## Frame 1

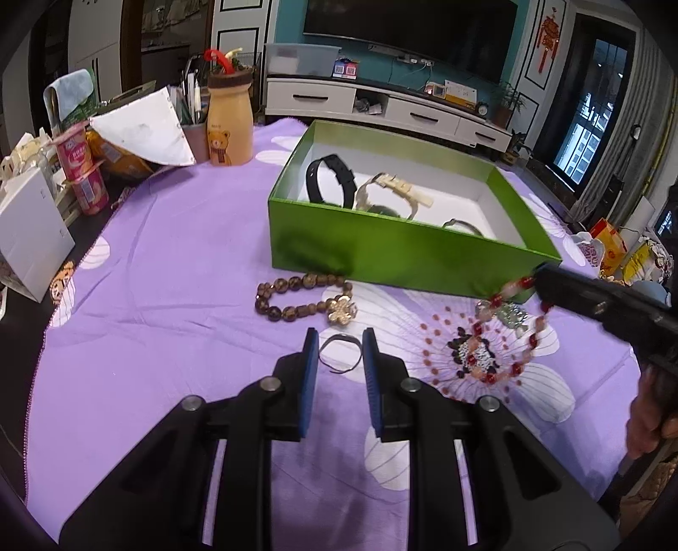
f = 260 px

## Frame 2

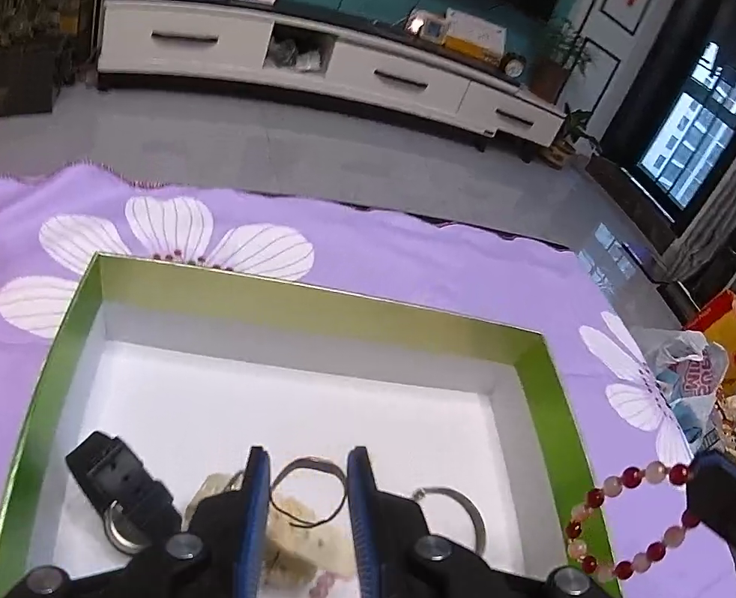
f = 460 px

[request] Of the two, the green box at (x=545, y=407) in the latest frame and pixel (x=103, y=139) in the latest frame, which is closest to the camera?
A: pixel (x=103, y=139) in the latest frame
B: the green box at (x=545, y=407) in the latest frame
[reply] B: the green box at (x=545, y=407) in the latest frame
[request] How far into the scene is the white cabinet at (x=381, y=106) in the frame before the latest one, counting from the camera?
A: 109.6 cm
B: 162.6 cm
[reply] B: 162.6 cm
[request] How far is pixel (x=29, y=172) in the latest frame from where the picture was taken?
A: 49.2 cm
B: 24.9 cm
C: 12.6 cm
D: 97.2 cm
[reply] D: 97.2 cm
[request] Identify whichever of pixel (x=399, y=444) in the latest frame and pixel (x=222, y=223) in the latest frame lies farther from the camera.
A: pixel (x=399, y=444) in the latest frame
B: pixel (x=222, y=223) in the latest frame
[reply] B: pixel (x=222, y=223) in the latest frame
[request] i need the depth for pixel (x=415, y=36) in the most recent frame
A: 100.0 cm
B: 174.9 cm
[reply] B: 174.9 cm
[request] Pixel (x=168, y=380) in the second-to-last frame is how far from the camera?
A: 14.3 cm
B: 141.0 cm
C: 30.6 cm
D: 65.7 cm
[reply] A: 14.3 cm
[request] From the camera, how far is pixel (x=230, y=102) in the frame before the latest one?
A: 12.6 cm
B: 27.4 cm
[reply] B: 27.4 cm
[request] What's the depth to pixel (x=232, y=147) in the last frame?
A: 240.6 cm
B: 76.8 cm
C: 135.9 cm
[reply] C: 135.9 cm
